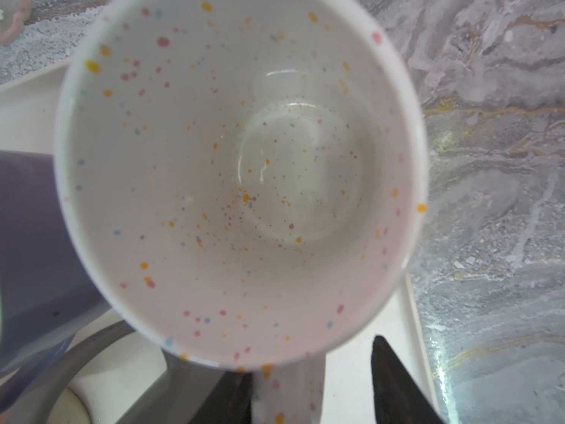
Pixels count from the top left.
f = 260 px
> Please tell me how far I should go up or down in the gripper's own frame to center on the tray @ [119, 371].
0.093 m down
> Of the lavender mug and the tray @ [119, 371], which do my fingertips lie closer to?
The lavender mug
